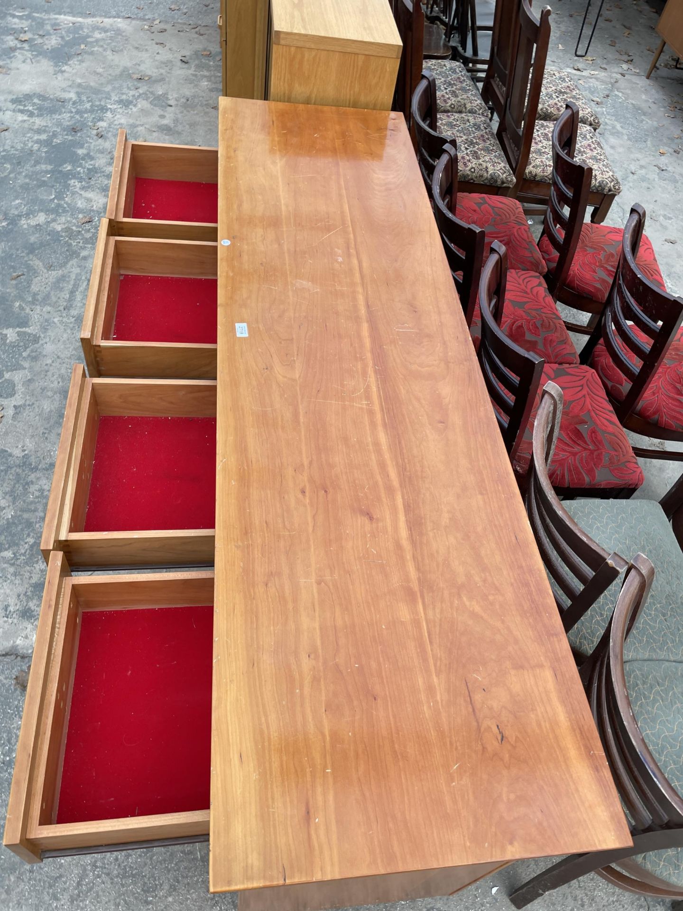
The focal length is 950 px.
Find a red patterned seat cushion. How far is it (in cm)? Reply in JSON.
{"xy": [584, 435], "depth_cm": 234.6}
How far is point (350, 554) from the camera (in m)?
1.692
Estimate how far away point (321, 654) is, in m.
1.579
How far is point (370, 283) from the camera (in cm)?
214.8
